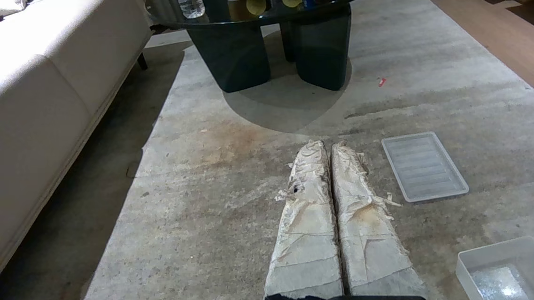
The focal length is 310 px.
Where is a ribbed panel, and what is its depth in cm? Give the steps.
Position in the image: (424, 166)
Endpoints: (396, 178), (449, 155)
Span in pixels = sqrt((449 - 396)^2 + (178 - 155)^2) = 58 px
Actual span ≈ 18.9 cm
Depth = focal length * actual span / span in pixels = 310 * 18.9 / 58 = 101.0 cm
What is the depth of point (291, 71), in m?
1.472
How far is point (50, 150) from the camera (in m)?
0.913
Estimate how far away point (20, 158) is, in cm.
81.4
